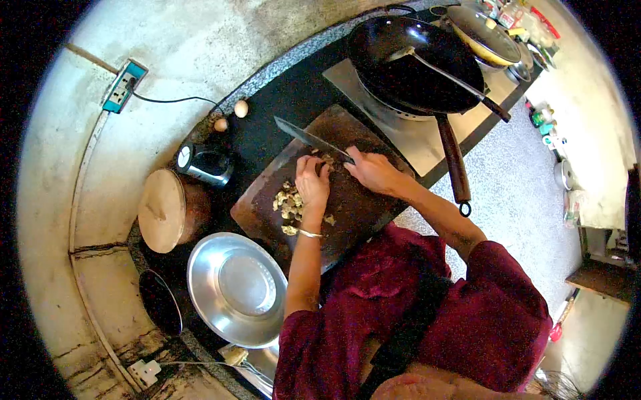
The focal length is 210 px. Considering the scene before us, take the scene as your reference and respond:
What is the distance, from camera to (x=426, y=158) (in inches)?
25.84

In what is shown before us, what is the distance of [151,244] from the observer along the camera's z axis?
0.445 m

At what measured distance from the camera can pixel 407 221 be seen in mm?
1338

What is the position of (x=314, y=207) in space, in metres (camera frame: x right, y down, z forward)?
(-0.033, -0.013, 0.431)

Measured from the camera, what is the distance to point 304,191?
1.412ft

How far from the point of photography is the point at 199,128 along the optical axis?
50.5 centimetres

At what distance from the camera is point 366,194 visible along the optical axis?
0.491 meters

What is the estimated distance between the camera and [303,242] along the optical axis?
408 mm

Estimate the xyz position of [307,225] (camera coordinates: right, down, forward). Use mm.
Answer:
(-47, 24, 427)

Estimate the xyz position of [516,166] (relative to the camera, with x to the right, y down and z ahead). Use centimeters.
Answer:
(163.7, -41.1, 119.3)

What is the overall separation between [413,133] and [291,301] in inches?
25.60

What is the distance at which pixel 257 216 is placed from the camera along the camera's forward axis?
1.724 feet

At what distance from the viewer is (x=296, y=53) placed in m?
0.493

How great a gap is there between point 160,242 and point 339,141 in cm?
59.5
